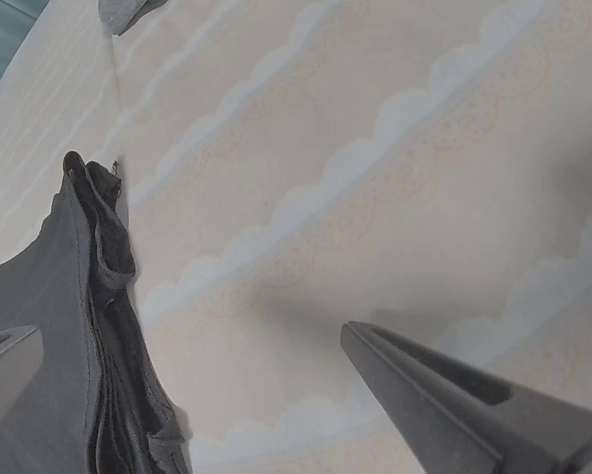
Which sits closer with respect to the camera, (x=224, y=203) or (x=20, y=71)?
(x=224, y=203)

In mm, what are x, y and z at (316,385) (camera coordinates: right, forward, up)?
(10, 121, -53)

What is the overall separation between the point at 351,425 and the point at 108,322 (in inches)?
5.43

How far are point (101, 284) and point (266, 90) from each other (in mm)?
146

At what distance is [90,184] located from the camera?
0.617ft

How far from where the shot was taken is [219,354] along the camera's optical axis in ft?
0.470

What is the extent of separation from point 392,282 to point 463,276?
23 mm

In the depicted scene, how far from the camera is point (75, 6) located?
45.7cm

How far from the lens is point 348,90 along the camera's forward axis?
0.138 meters

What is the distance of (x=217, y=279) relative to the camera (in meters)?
0.153

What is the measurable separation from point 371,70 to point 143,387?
0.185m

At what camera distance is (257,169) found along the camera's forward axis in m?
0.154

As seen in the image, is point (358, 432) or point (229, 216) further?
point (229, 216)

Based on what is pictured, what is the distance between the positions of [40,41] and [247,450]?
975 millimetres

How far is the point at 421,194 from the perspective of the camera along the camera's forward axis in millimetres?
117

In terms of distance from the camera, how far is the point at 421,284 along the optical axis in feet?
0.368

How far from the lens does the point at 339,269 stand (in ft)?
0.418

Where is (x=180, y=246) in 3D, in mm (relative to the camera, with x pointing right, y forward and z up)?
(-60, 169, -6)

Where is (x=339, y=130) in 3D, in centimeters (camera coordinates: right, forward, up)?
(1.9, 13.7, 4.3)

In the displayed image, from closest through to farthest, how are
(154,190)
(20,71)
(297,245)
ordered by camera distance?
1. (297,245)
2. (154,190)
3. (20,71)

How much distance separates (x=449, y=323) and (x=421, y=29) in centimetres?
11.1

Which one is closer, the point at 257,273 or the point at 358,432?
the point at 358,432

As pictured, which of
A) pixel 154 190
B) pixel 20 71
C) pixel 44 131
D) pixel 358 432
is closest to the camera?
pixel 358 432
